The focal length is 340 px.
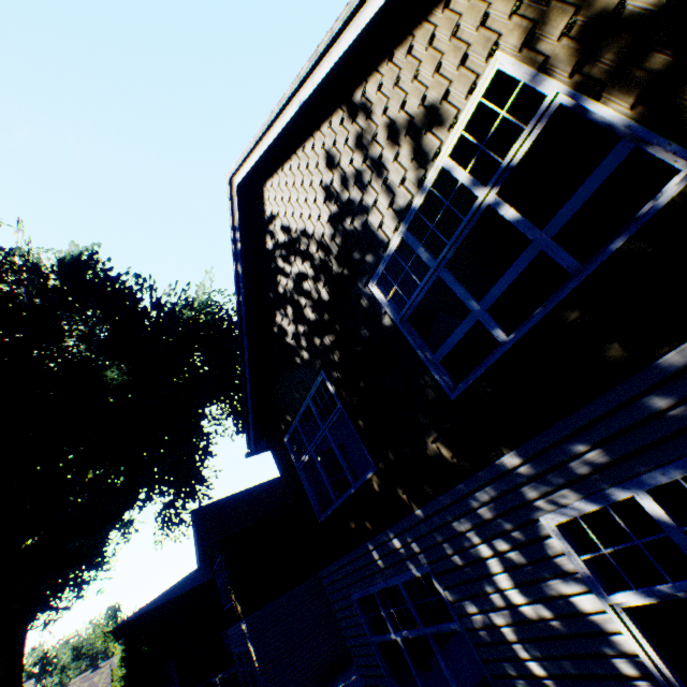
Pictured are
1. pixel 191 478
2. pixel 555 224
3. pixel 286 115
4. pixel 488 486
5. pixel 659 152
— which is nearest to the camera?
pixel 659 152

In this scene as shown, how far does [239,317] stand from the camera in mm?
8547

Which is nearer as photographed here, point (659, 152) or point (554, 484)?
point (659, 152)

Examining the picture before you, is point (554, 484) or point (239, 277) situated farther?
point (239, 277)

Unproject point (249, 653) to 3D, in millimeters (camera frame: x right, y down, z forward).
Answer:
(-3971, 13094, 14523)

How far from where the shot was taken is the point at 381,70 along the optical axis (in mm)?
4387

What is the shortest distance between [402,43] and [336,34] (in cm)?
86

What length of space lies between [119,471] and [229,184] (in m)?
21.0

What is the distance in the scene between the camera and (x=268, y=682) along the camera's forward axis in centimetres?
1351

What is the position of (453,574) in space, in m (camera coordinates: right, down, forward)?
(1.46, 3.06, 4.55)

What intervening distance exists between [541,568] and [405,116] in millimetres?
5286

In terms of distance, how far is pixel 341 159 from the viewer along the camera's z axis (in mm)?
5262

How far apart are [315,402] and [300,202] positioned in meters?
5.84

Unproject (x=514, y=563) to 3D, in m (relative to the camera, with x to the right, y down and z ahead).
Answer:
(1.89, 2.42, 3.79)

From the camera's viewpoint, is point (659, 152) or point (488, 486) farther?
point (488, 486)

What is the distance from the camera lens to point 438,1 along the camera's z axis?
3.63 m

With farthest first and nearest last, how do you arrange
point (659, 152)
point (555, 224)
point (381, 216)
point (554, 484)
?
point (555, 224)
point (381, 216)
point (554, 484)
point (659, 152)

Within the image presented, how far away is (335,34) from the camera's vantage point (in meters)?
4.28

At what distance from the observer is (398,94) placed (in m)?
4.22

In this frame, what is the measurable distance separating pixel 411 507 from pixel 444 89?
531 centimetres

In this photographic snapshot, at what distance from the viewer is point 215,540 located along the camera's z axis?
1555cm

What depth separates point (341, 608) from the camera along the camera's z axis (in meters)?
7.23

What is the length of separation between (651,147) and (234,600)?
19.8m
